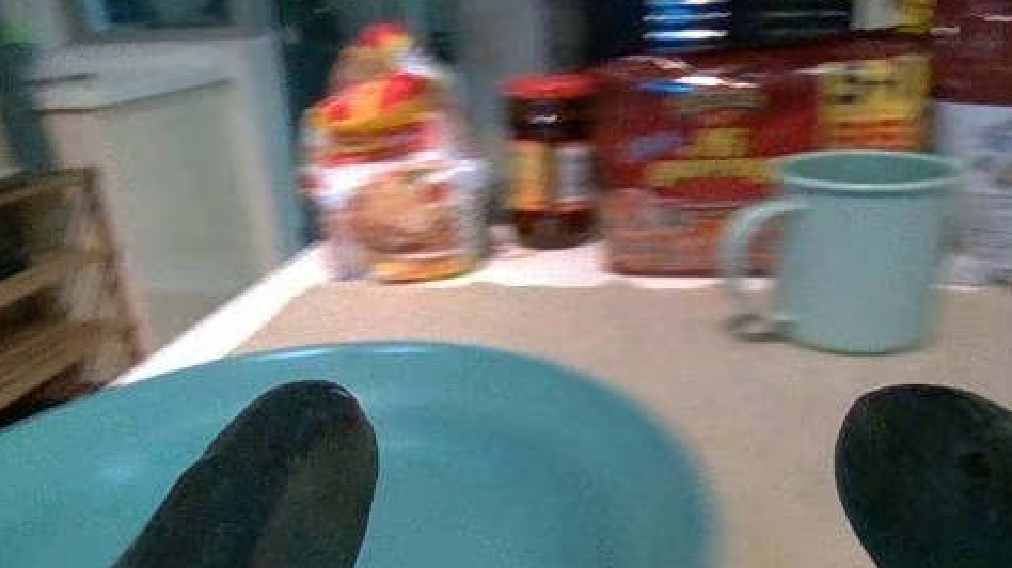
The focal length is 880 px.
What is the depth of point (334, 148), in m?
0.50
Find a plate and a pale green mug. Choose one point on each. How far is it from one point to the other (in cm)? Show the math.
Plate: at (502, 537), depth ~ 25.8 cm
Pale green mug: at (855, 248), depth ~ 37.7 cm
Offset in the image plane ~ 17.6 cm
Depth offset = 37.7 - 25.8 = 11.9 cm
Straight-line distance = sqrt(offset in the image plane**2 + depth offset**2) = sqrt(17.6**2 + 11.9**2) = 21.2 cm
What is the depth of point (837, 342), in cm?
39.6
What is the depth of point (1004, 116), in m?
0.44
